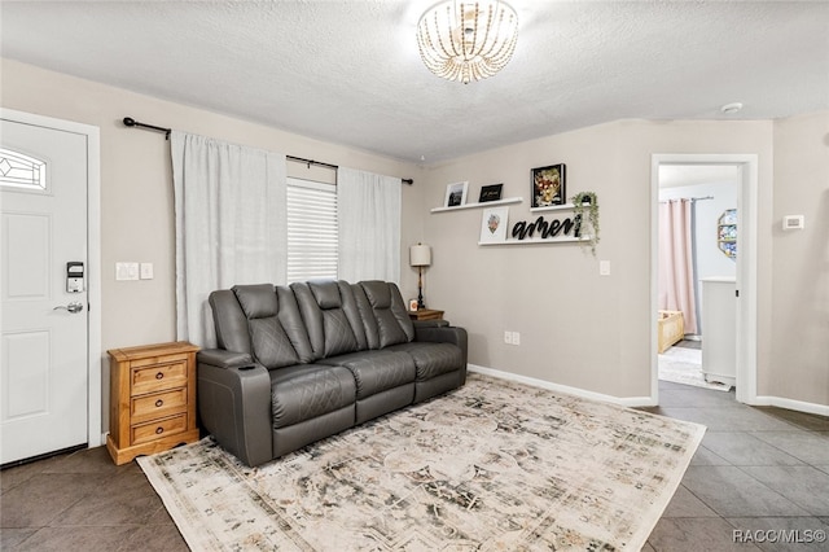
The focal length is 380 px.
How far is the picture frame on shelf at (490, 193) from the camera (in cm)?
425.8
